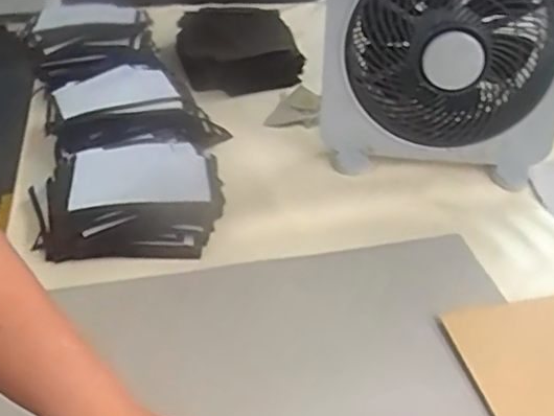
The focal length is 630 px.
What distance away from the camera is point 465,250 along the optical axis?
760 millimetres

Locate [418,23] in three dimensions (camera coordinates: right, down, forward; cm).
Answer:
(17.1, -22.3, 74.3)

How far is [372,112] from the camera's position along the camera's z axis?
33.34 inches

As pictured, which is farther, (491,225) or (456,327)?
(491,225)

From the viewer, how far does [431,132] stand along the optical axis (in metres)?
0.82

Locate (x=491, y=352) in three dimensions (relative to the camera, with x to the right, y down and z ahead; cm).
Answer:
(21.9, 14.8, 63.7)

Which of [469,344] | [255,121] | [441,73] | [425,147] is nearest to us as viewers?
[469,344]

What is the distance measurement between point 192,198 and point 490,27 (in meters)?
0.42

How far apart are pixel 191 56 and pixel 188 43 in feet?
0.13

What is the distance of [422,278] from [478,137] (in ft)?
0.70

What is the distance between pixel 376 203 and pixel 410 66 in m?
0.18

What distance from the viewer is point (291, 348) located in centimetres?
68.0

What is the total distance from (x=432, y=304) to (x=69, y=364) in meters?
0.43

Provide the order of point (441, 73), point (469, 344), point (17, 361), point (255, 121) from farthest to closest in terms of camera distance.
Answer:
point (255, 121) > point (441, 73) > point (469, 344) > point (17, 361)

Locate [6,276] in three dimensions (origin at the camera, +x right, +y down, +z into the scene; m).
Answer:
(-0.150, 0.038, 0.367)

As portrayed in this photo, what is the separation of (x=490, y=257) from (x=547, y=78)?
22.9cm

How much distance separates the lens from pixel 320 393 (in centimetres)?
64.0

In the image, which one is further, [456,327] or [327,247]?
[327,247]

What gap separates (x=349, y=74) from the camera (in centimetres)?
83.8

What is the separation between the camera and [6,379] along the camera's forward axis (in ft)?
1.22

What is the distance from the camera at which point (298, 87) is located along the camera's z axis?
1018mm

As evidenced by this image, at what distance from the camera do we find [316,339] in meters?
0.69

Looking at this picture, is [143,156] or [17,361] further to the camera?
[143,156]
